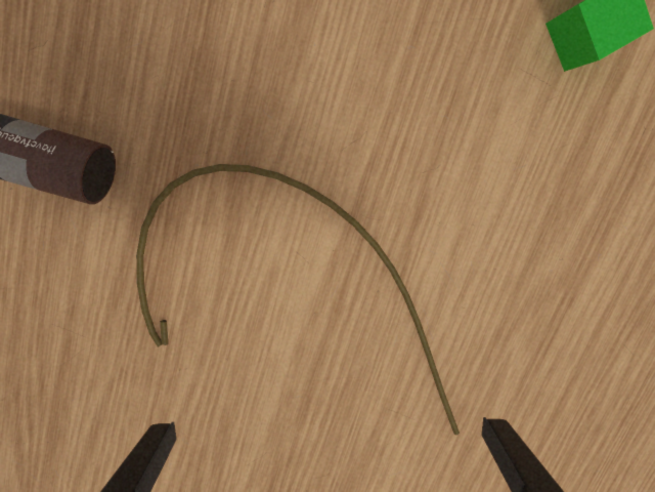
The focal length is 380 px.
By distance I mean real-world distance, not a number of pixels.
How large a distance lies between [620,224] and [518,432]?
15.3cm

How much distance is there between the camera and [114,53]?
0.206 m

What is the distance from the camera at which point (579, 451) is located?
273 mm

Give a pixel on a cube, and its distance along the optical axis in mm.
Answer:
(597, 30), 182 mm

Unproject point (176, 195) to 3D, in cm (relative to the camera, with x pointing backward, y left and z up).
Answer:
(-22.5, 8.8, 3.0)

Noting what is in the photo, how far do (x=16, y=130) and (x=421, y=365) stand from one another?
0.262m

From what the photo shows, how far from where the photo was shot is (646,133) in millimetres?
221

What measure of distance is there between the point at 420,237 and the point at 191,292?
0.145 m

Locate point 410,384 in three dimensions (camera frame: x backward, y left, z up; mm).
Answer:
(-258, -56, -93)

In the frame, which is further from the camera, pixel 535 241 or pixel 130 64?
pixel 535 241

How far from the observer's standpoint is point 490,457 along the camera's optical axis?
0.896 ft

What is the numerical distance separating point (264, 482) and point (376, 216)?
8.07 inches

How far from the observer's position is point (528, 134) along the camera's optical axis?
0.220 meters

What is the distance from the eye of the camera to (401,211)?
23.0 centimetres

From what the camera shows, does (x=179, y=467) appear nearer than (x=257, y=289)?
No

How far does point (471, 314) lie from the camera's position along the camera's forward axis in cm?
24.6

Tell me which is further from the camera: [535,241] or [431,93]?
[535,241]

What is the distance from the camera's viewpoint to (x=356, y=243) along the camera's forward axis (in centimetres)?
23.4

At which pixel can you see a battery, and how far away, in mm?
[54,161], 188 mm
